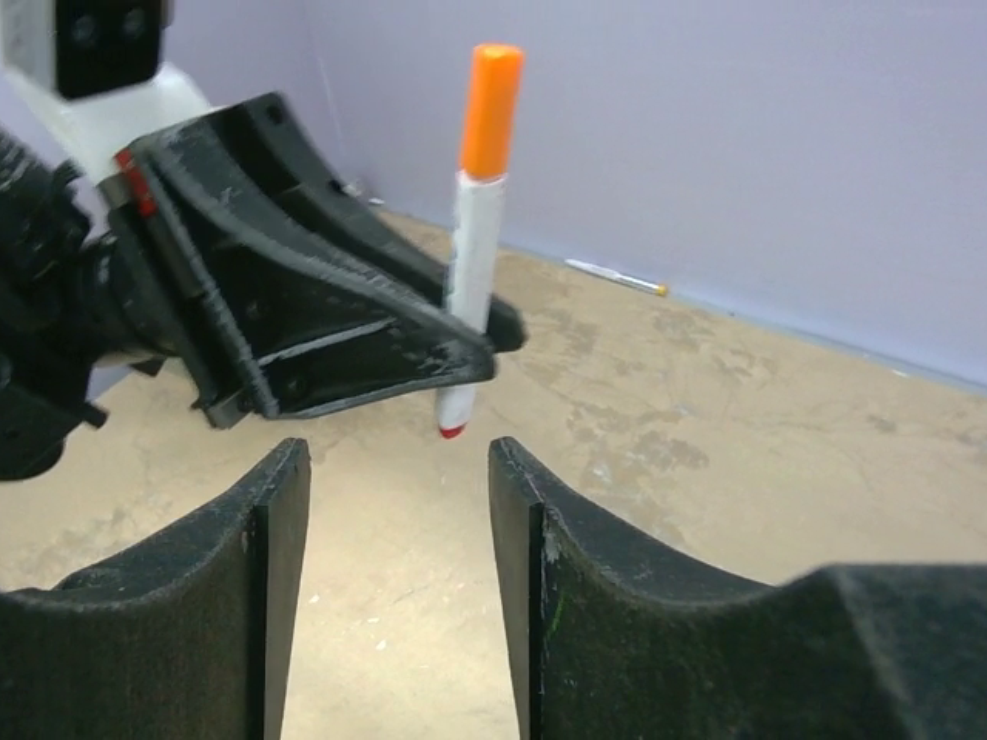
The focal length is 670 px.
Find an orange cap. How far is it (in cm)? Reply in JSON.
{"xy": [500, 60], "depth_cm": 15.6}
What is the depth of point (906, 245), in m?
0.562
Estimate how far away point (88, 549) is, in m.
0.616
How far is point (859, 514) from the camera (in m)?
0.507
